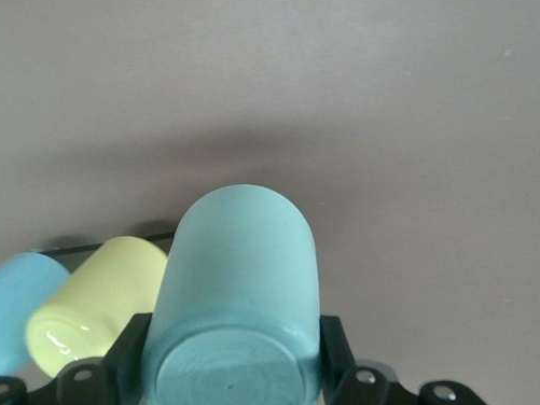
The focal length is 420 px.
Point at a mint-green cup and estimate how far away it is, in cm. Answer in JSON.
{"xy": [232, 357], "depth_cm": 12.6}
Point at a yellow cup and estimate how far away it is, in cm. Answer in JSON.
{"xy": [78, 324], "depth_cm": 23.8}
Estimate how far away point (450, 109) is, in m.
0.368
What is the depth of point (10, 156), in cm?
37.5
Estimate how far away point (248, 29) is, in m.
0.352
